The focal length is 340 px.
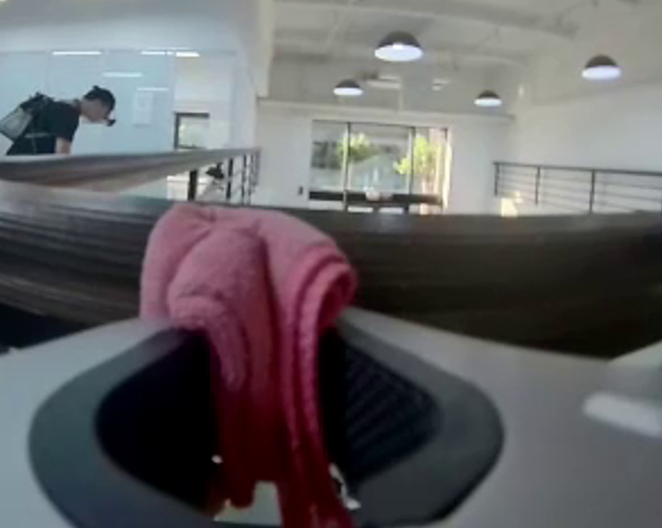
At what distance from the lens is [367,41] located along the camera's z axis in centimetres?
550.1

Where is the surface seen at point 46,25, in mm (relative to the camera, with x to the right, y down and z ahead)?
(-4024, -3143, 2885)

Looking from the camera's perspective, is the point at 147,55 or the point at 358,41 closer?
the point at 147,55

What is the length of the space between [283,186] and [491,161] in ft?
15.046

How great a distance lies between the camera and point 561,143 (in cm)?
585.1

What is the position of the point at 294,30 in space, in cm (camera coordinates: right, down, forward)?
(-50.5, -421.3, 519.4)

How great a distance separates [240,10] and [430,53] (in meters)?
5.159

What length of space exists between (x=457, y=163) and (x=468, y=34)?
8.799 feet

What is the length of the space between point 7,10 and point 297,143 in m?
5.997

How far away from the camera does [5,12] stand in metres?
2.576

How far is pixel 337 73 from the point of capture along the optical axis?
6190 millimetres

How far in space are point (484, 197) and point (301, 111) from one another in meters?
4.459

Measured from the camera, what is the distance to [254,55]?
3.198m

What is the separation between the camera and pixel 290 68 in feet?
19.811

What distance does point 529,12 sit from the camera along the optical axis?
4.401 meters

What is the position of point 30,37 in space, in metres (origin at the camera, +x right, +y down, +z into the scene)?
(-4.278, -2.968, 2.861)

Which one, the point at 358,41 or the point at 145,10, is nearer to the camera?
the point at 145,10

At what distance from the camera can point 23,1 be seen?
8.572ft

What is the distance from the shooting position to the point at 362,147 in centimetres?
704.5

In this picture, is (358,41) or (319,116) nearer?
(358,41)

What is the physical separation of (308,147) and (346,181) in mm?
1114

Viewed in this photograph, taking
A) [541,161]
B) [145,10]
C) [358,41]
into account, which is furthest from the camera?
[541,161]

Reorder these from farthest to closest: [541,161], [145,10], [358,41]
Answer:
[541,161] > [358,41] > [145,10]
